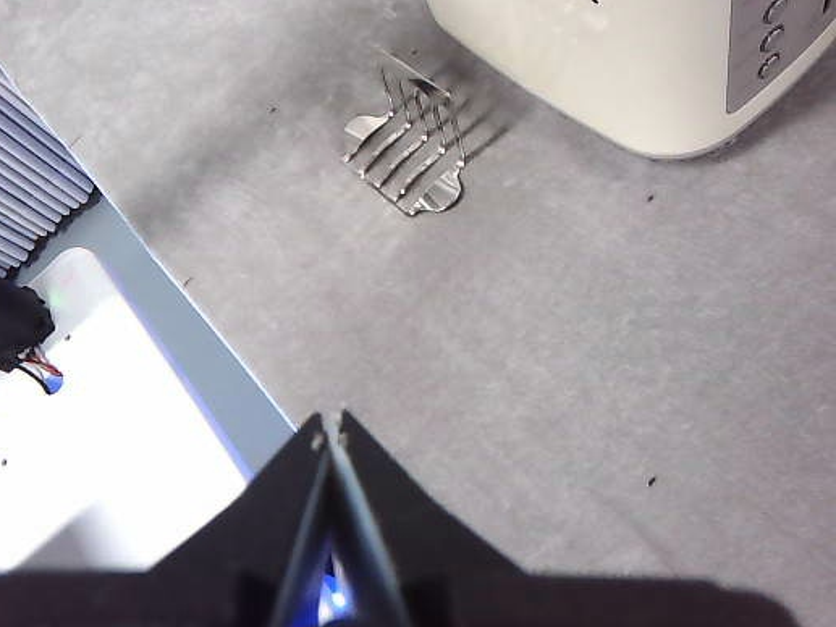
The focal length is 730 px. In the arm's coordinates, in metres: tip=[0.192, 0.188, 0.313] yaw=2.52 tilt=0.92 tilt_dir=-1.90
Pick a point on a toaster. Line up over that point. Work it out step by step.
Toaster: at (662, 25)
Going straight down, the gripper lands at: (538, 613)
Error right in the picture ≈ 0.098 m
Error up in the picture ≈ 0.226 m
Picture right, in the arm's axes = (cos(yaw), sin(yaw)) = (cos(2.52), sin(2.52)) = (-0.813, 0.582)
Picture up, in the arm's axes = (-sin(yaw), cos(yaw)) = (-0.582, -0.813)
Move = error right * picture right + error up * picture up = 0.098 * (-0.813, 0.582) + 0.226 * (-0.582, -0.813) = (-0.211, -0.127) m
Target = tip + move = (0.192, 0.188) + (-0.211, -0.127) = (-0.019, 0.061) m
Distance to move = sqrt((-0.211)^2 + (-0.127)^2) = 0.246 m
Lined up already (within 0.02 m)? 0.246 >= 0.02, so no
